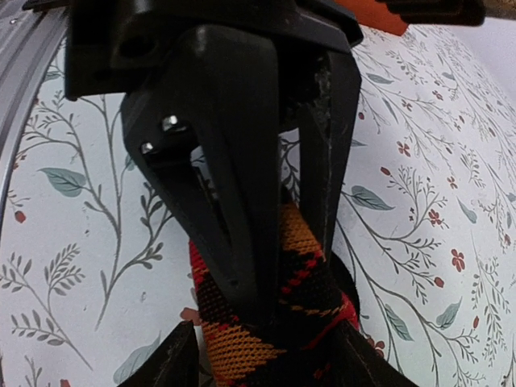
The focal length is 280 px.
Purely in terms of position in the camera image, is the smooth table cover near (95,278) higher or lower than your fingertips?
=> higher
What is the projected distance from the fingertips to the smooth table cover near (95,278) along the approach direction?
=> 1.6 centimetres
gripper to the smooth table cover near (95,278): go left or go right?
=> left
